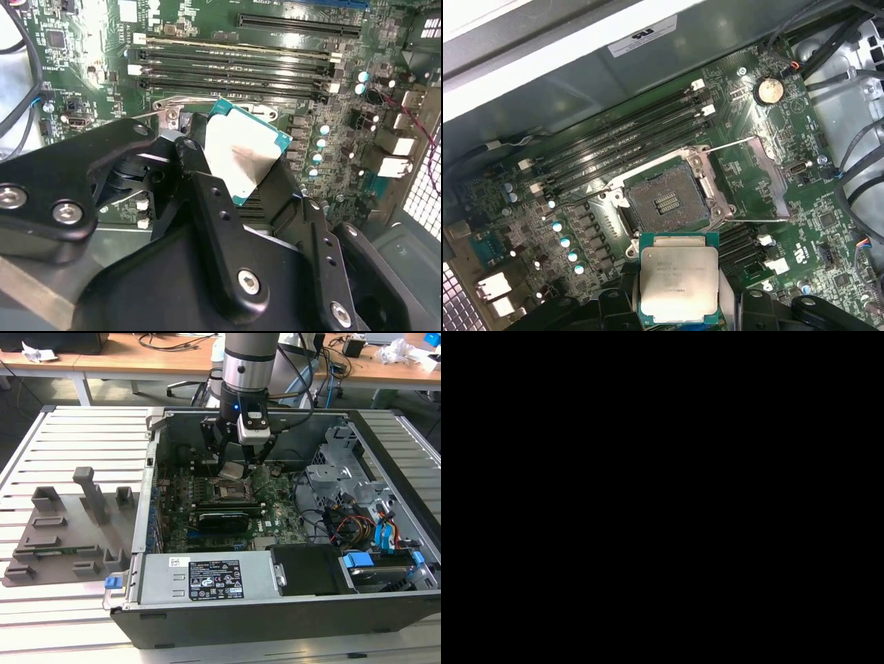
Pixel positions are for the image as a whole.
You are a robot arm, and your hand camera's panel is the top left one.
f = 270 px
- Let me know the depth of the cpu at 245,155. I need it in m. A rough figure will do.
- 0.15 m.
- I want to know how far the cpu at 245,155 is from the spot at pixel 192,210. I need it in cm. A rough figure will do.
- 7 cm.
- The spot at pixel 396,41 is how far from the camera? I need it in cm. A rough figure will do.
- 21 cm.
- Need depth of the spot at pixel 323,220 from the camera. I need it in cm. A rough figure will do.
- 11 cm.
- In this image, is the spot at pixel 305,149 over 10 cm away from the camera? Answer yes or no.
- Yes.
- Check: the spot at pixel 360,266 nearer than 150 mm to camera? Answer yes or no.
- Yes.
